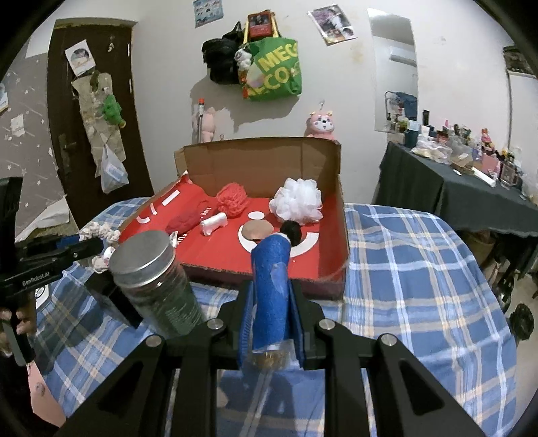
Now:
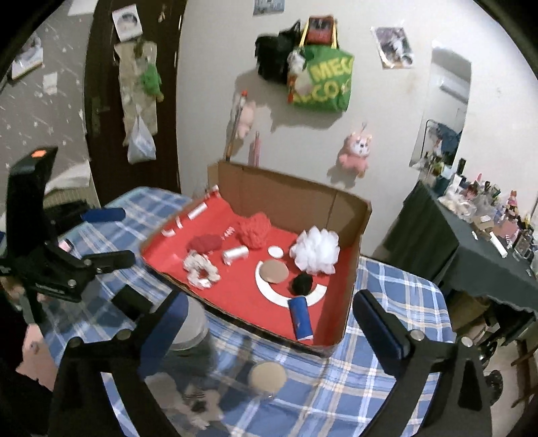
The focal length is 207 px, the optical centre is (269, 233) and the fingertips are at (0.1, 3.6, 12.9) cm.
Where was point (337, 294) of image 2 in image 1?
[331, 234]
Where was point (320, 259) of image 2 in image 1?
[303, 203]
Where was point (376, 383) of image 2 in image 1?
[410, 314]
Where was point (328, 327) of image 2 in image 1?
[330, 260]
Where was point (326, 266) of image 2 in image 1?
[311, 210]
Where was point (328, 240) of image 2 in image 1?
[306, 185]
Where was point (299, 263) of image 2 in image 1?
[281, 213]
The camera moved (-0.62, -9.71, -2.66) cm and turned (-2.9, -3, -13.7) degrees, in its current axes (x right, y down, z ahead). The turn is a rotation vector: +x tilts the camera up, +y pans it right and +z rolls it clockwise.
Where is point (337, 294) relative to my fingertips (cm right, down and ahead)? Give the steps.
Same point in image 1: (331, 234)
Lens distortion: too large to triangulate
Estimated depth ≈ 33.9 cm
Right of the camera ≈ 11.9 cm
Down from the camera ≈ 10.8 cm
Offset = (right, down, depth) − fingertips = (11.9, 10.8, 33.9) − (0.1, 3.6, 12.9) = (11.8, 7.2, 21.0) cm
Between the fingers? no
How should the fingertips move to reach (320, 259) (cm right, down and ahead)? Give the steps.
Same point in image 1: (303, 203)
Lens distortion: small
Corrected for the turn = (303, 203) rotated by (2.9, 3, 13.7) degrees = (322, 202)
Parallax in y = 202 − 259 = -57 px
Pixels from centre = 202 − 233 = -31 px
Depth = (focal length × move down − pixels from centre × move ahead) ÷ parallax = (207 × (-9.71) − (-31) × (-2.66)) ÷ (-57) = (-2009.97 − 82.46) ÷ (-57) = -2092.43 ÷ (-57) = 36.7 cm
Right of the camera ≈ 9.4 cm
Down from the camera ≈ 4.7 cm
Offset = (right, down, depth) − fingertips = (9.4, 4.7, 36.7) − (0.1, 3.6, 12.9) = (9.3, 1.1, 23.8) cm
Between the fingers? no
